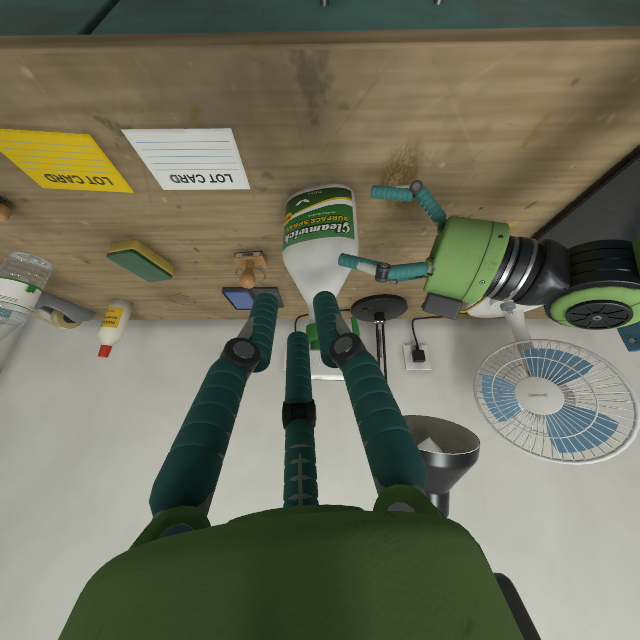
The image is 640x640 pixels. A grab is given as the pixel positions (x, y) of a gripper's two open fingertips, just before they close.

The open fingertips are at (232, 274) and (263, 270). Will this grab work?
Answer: Yes

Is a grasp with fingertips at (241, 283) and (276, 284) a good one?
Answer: No

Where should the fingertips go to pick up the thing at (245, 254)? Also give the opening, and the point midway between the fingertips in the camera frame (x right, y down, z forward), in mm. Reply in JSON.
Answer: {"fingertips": [[238, 273], [258, 271]], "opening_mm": 42, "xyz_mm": [-141, -93, 449]}

